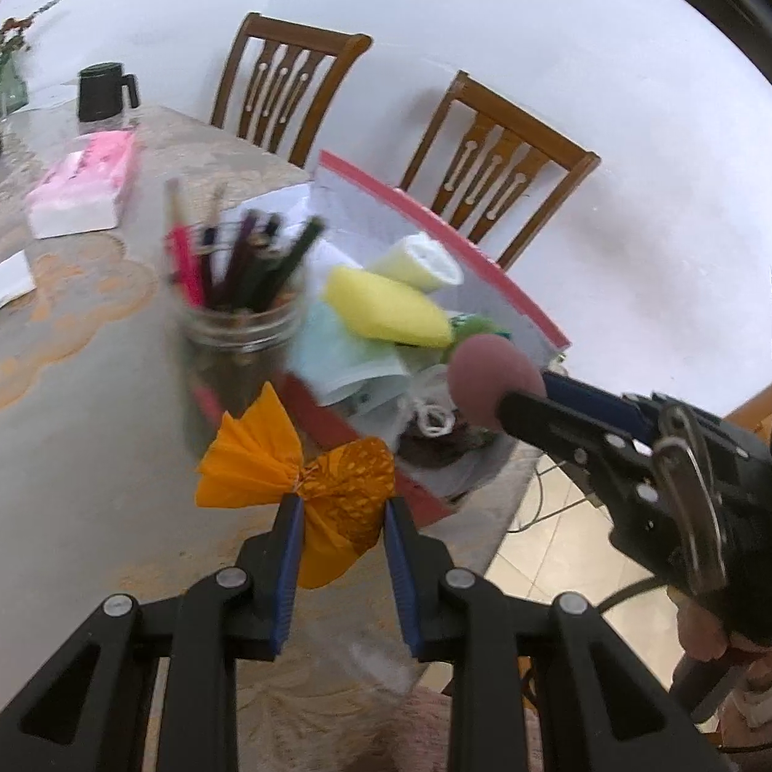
[request] What is the longest dimension of the yellow sponge seen at 378,306? Tell me briefly.
[reply] Maybe 81mm.
[request] Where along the depth axis is the yellow sponge seen at 378,306, counting from the camera? Tell me briefly.
[reply] 201mm.
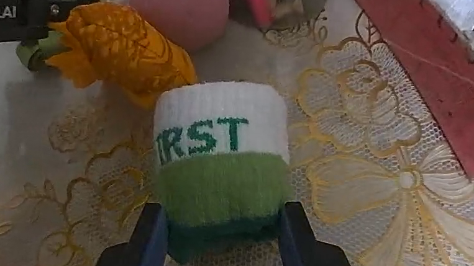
[request] Where along the depth axis is the green-and-white sock seen at 223,184, counting from the camera? Tell me briefly.
[reply] 117mm.
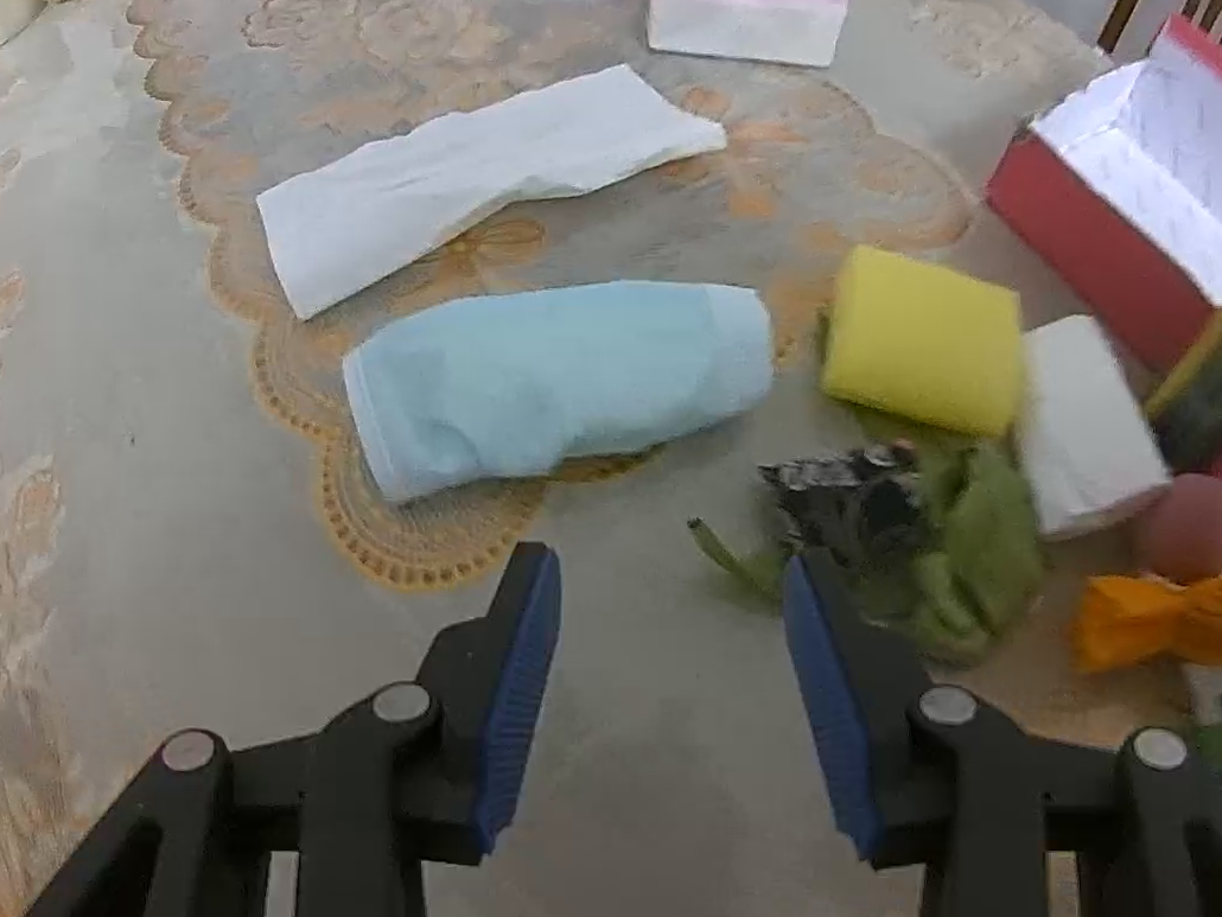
[request] Where along the depth axis is the blue towel seen at 469,389, counting from the camera? Tell me briefly.
[reply] 207mm.
